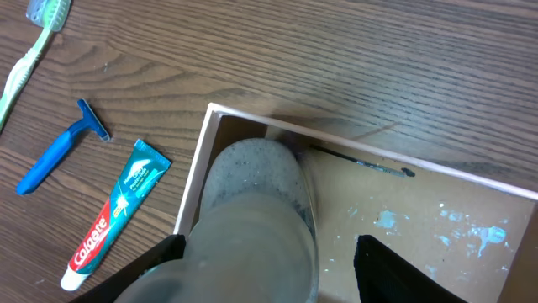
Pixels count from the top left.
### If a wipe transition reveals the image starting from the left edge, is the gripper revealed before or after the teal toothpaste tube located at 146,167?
after

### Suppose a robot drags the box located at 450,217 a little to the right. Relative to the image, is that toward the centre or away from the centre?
away from the centre

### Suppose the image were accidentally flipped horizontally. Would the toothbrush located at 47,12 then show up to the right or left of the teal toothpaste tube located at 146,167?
right

